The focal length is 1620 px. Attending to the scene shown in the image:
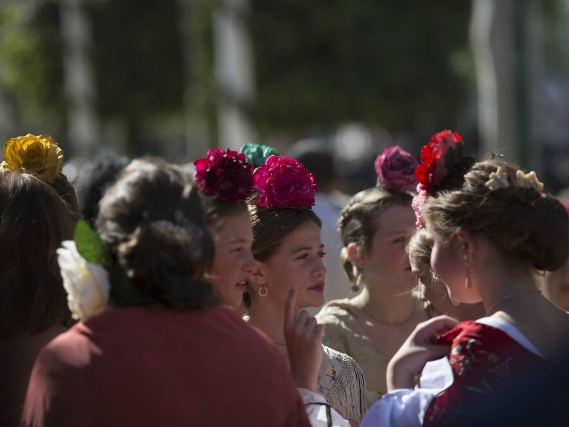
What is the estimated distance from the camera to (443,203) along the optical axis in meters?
4.88

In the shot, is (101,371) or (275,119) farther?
(275,119)

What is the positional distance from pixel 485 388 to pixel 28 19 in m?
40.9

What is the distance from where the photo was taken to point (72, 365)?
12.2 ft

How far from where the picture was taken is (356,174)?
30.0m

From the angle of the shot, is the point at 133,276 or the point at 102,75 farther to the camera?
the point at 102,75

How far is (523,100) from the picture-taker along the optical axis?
634 inches

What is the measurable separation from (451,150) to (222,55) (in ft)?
79.0

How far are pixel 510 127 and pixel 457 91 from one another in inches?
740

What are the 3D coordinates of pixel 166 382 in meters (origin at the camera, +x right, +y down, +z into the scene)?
(-0.27, 0.39, 3.71)

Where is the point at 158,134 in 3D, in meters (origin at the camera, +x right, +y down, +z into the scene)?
(-5.66, -3.57, 73.03)

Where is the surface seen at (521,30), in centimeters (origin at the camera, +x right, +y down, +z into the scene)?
(238, -184, 1627)

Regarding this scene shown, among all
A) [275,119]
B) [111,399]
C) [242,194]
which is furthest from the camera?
[275,119]

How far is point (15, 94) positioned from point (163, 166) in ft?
161

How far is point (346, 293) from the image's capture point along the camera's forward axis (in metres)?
9.33

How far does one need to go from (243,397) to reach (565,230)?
135cm

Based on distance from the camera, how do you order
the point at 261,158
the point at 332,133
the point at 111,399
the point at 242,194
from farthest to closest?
the point at 332,133 > the point at 261,158 > the point at 242,194 > the point at 111,399

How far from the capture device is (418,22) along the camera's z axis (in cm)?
3352

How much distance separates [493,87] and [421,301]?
9.10 meters

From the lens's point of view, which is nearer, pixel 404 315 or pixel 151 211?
pixel 151 211

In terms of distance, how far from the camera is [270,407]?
12.9 ft

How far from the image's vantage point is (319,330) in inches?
187

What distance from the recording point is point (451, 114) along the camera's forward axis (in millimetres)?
35105
